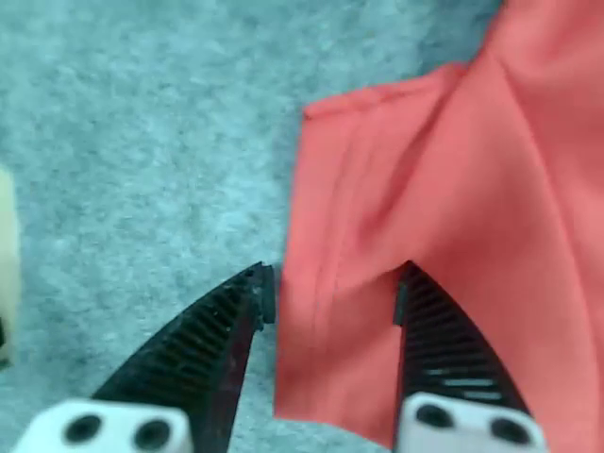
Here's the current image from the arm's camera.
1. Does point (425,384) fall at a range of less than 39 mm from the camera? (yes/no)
No.
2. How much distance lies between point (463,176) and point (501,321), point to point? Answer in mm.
43
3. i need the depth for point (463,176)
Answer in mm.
107
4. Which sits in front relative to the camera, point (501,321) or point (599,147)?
point (599,147)
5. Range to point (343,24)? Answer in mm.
95
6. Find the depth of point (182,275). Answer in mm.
132
